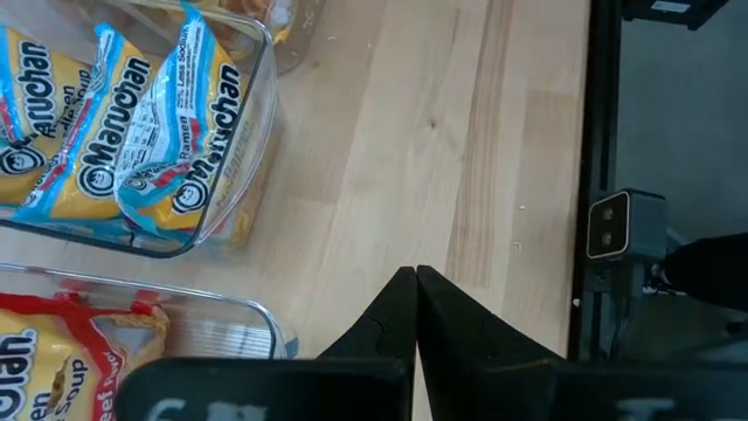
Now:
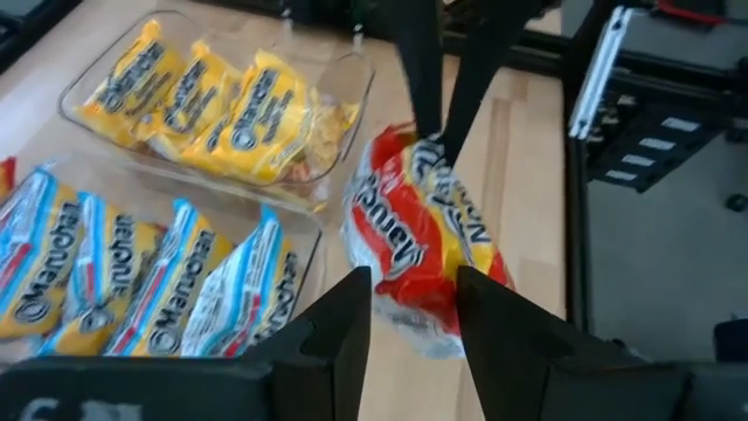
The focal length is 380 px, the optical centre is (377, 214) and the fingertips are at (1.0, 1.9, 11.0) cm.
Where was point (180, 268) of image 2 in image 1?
[108, 99]
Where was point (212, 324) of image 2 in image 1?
[147, 155]
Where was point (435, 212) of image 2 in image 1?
out of view
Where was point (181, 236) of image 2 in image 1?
[107, 66]
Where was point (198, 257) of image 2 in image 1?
[129, 88]
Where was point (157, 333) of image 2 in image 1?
[88, 169]
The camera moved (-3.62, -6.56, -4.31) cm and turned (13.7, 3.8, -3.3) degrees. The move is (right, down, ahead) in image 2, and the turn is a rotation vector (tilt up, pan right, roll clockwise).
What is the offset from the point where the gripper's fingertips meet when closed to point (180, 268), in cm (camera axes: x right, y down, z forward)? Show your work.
Match in image 1: (108, 99)
Lens distortion: small
Without the rotation = (108, 99) rotated by (-13.7, -3.8, 3.3) degrees = (87, 174)
Parallax in y = 174 − 268 = -94 px
Pixels from centre = 174 − 214 = -40 px
Depth = (focal length × move down − pixels from centre × move ahead) / parallax = (380 × (-6.56) − (-40) × (-4.31)) / (-94) = (-2492.8 − 172.4) / (-94) = -2665.2 / (-94) = 28.4 cm
Right of the camera ≈ -14.9 cm
Down from the camera ≈ 4.1 cm
Offset = (right, down, depth) − fingertips = (-14.9, 4.1, 28.4) − (1.0, 1.9, 11.0) = (-15.9, 2.2, 17.4) cm
Between the fingers? no
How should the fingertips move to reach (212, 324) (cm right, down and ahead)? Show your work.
Match in image 1: (147, 155)
Lens distortion: small
Without the rotation = (147, 155) rotated by (-13.7, -3.8, 3.3) degrees = (116, 232)
Parallax in x = 116 − 212 = -96 px
Pixels from centre = 116 − 377 = -261 px
Depth = (focal length × move right − pixels from centre × move ahead) / parallax = (380 × (-3.62) − (-261) × (-4.31)) / (-96) = (-1375.6 − 1124.91) / (-96) = -2500.51 / (-96) = 26.0 cm
Right of the camera = (x − centre x) × depth / focal length = (212 − 377) × 26.0 / 380 = -11.3 cm
Down from the camera = (y − centre y) × depth / focal length = (324 − 214) × 26.0 / 380 = 7.5 cm
Offset = (right, down, depth) − fingertips = (-11.3, 7.5, 26.0) − (1.0, 1.9, 11.0) = (-12.3, 5.6, 15.0) cm
Between the fingers? no
